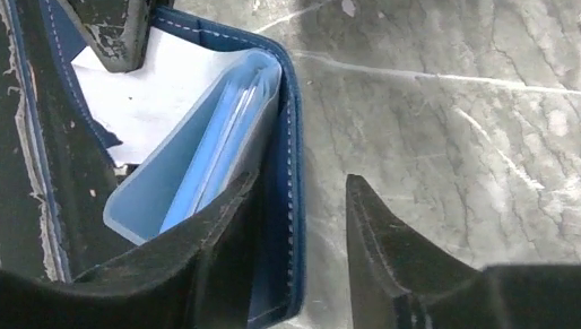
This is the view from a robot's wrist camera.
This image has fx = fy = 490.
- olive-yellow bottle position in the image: Not in frame.
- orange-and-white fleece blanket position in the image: Not in frame.
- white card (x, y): [154, 97]
